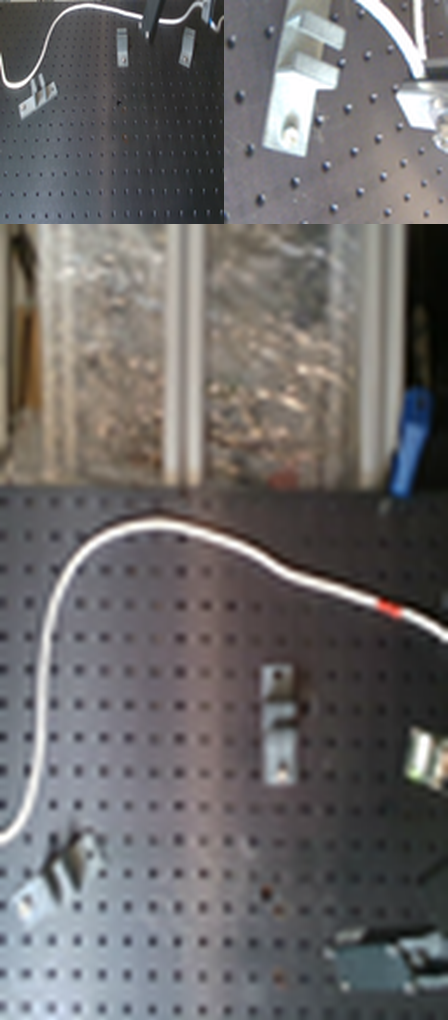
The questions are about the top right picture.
[INFO] which farther point (371, 114) or point (244, 68): point (371, 114)
[INFO] lens-to-point (244, 85) distance: 163 mm
[INFO] depth offset point (368, 130) relative to point (246, 101): 51 mm
[INFO] viewer distance to point (425, 190): 257 mm
